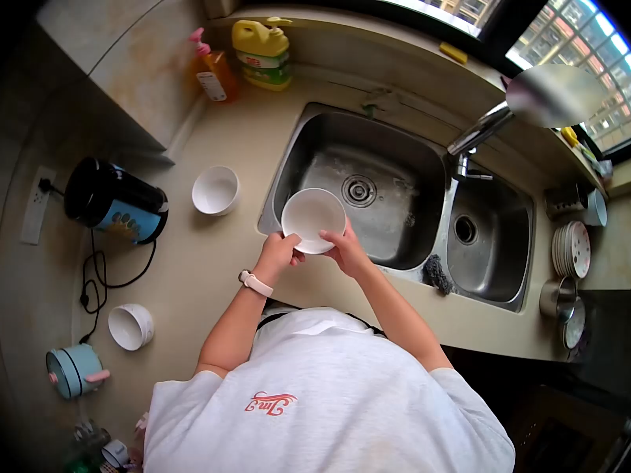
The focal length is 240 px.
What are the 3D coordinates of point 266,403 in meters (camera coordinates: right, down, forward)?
(-0.045, 0.149, 0.176)

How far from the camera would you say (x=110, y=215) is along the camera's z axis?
13.76 inches

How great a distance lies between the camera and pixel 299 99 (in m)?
0.59

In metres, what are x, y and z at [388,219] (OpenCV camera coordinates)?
(0.231, -0.056, 0.736)

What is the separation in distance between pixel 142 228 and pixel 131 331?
9.74 inches

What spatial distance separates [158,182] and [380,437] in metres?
0.78

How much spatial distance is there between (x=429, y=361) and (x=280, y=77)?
70.7cm

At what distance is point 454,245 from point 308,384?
2.434 feet

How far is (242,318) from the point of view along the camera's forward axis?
1.132 ft

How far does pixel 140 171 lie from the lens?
0.61 metres

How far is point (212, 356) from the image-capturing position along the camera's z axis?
30.8 centimetres

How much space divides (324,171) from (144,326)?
67.9 cm

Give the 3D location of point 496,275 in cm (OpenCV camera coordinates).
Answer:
(67.1, 13.4, 70.4)

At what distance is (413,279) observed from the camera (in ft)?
1.77

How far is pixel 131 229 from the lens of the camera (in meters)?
0.42

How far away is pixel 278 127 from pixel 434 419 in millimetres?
661

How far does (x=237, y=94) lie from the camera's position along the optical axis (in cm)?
57.1

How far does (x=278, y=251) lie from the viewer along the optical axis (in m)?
0.39
